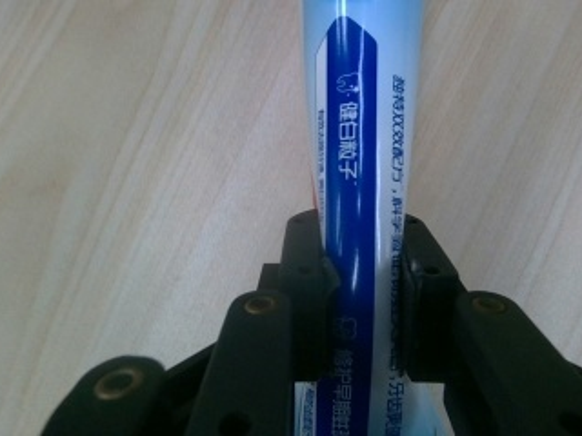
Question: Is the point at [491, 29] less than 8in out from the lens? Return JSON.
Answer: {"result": true}

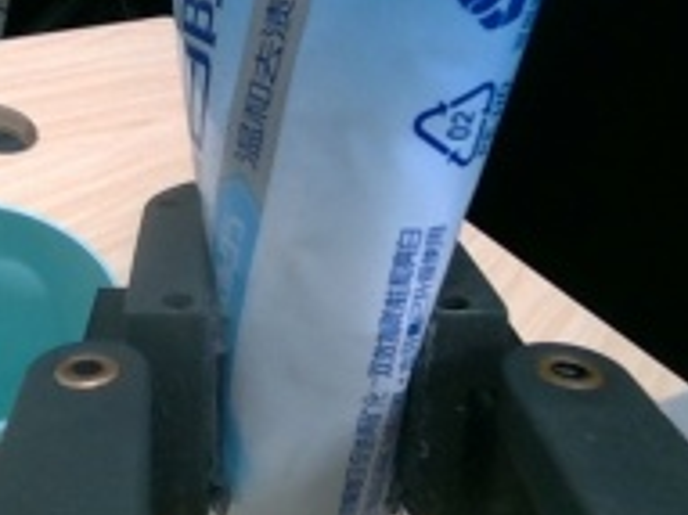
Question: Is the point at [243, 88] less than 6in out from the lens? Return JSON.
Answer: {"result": true}

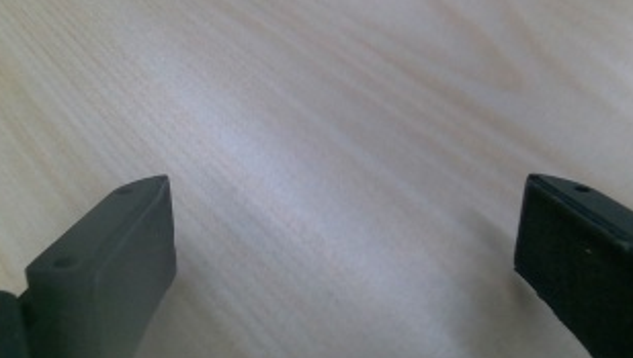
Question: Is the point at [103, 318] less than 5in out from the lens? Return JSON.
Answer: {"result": true}

